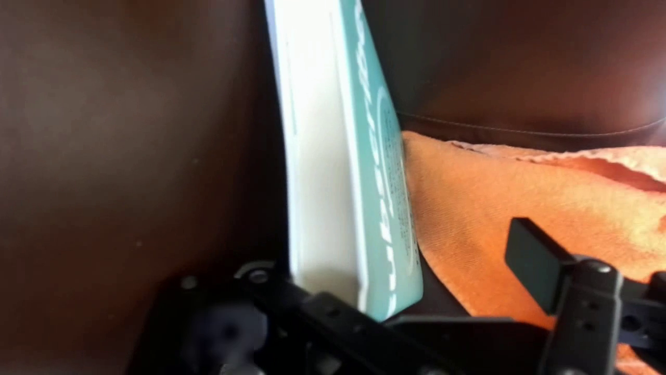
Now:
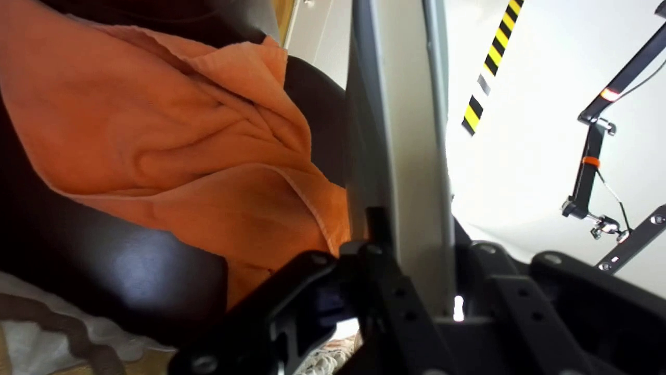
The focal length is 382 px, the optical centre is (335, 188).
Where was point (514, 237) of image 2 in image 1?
out of view
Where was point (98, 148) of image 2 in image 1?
hidden
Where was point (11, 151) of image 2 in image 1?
[441, 303]
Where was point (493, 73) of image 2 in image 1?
out of view
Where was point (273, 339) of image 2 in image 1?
on the gripper
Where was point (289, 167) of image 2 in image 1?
out of view
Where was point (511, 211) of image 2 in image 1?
out of view
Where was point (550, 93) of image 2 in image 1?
out of view
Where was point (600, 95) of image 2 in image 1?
out of view
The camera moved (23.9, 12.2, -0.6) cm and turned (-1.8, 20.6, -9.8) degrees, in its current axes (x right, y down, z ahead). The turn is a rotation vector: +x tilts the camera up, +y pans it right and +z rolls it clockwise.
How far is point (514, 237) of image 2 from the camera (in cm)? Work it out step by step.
Same point in image 1: out of view, so can't triangulate
Depth by eye ≈ 213.0 cm
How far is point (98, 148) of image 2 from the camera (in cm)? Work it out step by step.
Same point in image 1: hidden, so can't triangulate
Depth by eye ≈ 33.9 cm
